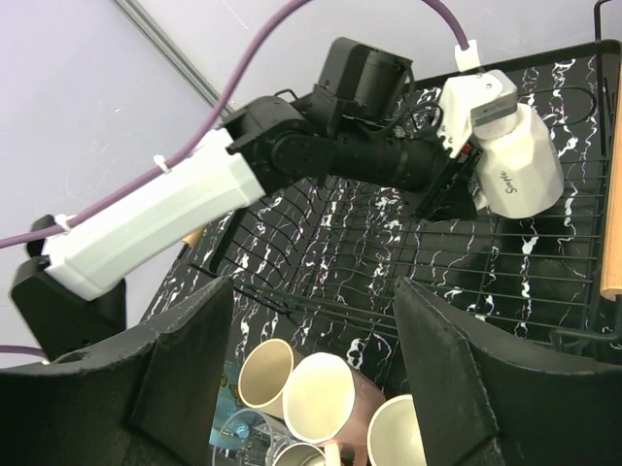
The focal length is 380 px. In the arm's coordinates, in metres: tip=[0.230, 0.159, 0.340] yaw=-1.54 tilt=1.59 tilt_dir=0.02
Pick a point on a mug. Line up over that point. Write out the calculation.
Mug: pixel (515, 165)
Spot straight below the gripper: (500, 450)
Error right in the image ~ 0.109 m
Error up in the image ~ 0.207 m
Image right, in the arm's axes = (cos(yaw), sin(yaw)) = (cos(-1.54), sin(-1.54)) = (0.031, -1.000)
Image up, in the arm's axes = (-sin(yaw), cos(yaw)) = (1.000, 0.031)
Move = error right * image right + error up * image up = 0.109 * (0.031, -1.000) + 0.207 * (1.000, 0.031) = (0.210, -0.103) m
Target = tip + move = (0.230, 0.159) + (0.210, -0.103) = (0.440, 0.056) m
Length of the move = sqrt(0.210**2 + (-0.103)**2) = 0.234 m
Lined up to begin with (within 0.02 m)? 0.234 >= 0.02, so no
